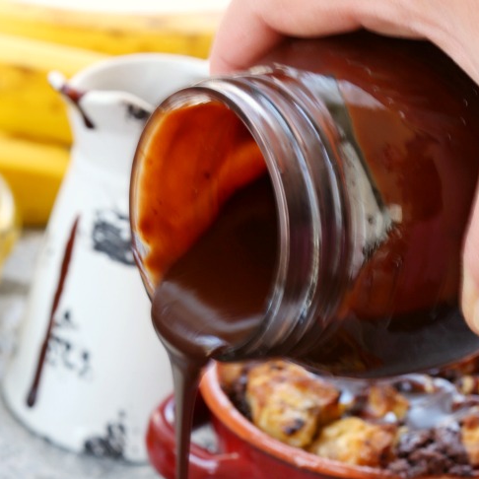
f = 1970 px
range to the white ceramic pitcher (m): 0.680
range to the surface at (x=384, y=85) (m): 0.466
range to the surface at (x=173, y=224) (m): 0.521
